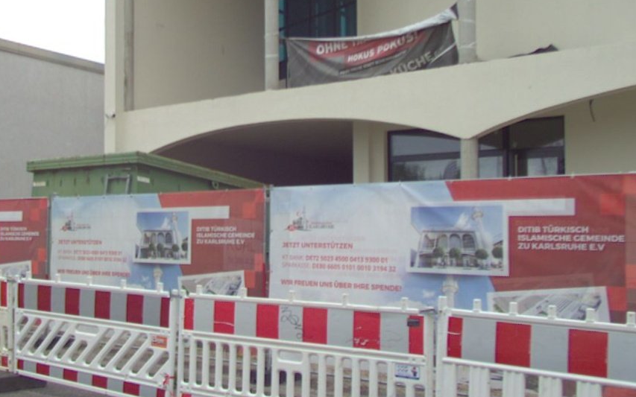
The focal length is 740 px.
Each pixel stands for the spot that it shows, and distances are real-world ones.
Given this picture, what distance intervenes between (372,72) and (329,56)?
992 mm

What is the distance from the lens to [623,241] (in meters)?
6.16

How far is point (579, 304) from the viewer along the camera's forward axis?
20.6ft

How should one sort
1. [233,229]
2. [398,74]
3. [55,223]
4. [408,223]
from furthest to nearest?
1. [398,74]
2. [55,223]
3. [233,229]
4. [408,223]

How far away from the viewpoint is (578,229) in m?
6.26

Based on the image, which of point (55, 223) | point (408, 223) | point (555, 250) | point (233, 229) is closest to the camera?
point (555, 250)

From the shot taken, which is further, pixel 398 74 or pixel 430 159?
pixel 430 159

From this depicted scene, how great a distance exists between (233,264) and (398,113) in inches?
303

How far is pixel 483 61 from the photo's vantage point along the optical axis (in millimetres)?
14174

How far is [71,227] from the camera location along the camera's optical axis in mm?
9287

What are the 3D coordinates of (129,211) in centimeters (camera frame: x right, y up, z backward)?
(-228, -14, -880)

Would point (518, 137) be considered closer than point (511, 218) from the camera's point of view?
No

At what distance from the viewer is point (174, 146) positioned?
17836 millimetres

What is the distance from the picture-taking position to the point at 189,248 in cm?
826

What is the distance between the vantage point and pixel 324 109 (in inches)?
616

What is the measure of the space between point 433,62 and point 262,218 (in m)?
8.00

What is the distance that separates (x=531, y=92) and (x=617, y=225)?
7984 millimetres

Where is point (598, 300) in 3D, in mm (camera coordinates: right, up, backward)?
(2093, -762, -6207)

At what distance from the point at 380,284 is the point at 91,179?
246 inches

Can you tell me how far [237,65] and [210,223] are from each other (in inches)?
609

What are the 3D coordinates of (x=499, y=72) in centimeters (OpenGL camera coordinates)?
(312, 216, -1406)

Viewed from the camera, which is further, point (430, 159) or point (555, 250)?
point (430, 159)

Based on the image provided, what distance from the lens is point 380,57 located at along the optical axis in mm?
15340
